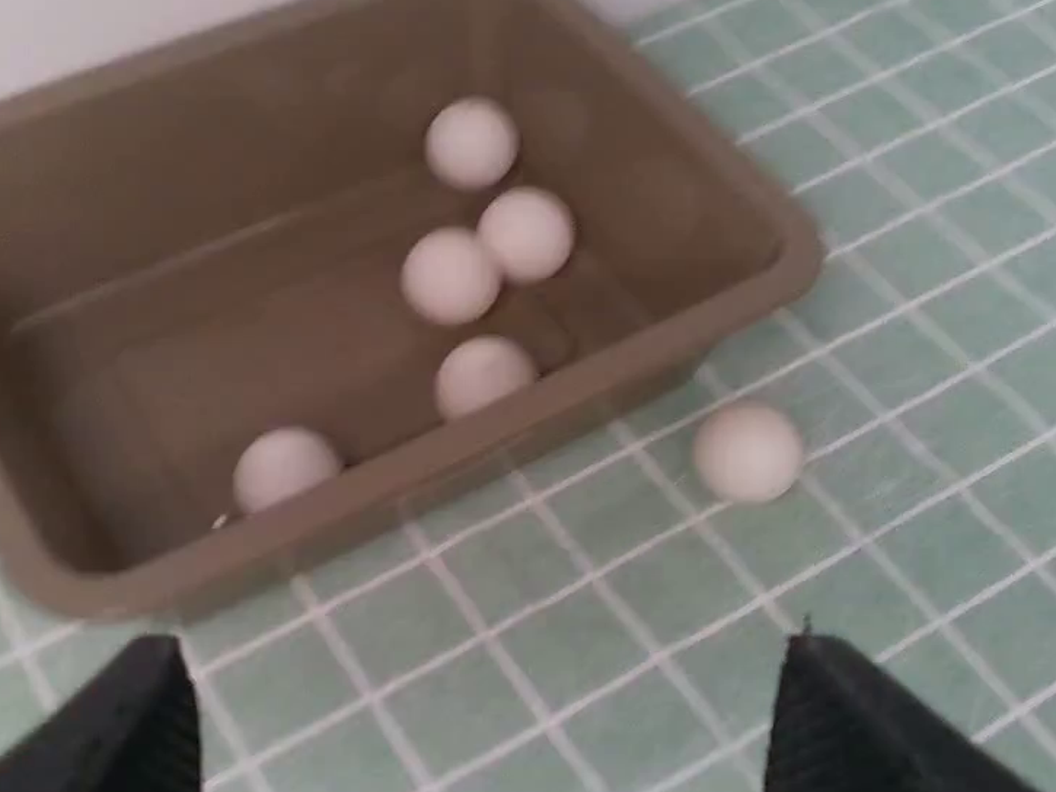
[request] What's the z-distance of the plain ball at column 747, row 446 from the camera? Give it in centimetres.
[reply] 48
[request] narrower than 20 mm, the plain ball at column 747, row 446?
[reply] Nope.
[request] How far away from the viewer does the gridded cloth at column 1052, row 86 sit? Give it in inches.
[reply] 26
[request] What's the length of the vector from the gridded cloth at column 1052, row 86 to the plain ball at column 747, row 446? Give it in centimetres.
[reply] 31
